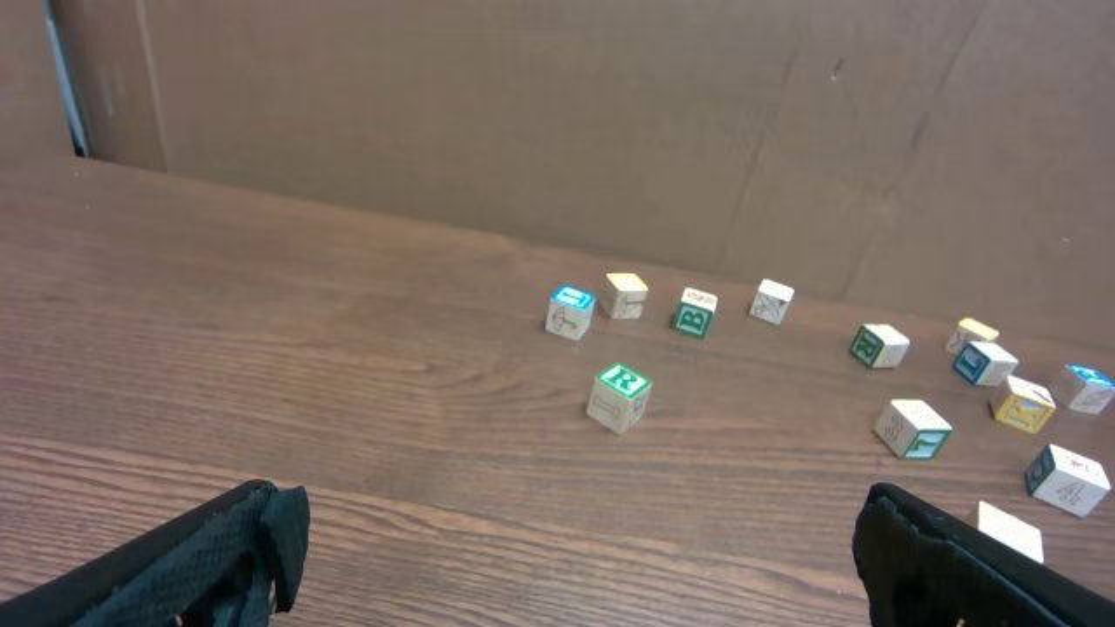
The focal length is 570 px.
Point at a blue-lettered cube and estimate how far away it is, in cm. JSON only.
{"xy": [570, 302], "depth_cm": 45.0}
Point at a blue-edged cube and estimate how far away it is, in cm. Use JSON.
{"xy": [985, 364], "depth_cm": 49.6}
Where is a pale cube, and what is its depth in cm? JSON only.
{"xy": [912, 427], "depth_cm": 39.1}
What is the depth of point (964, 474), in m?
0.40
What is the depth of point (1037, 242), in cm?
58.1
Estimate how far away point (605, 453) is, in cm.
35.4
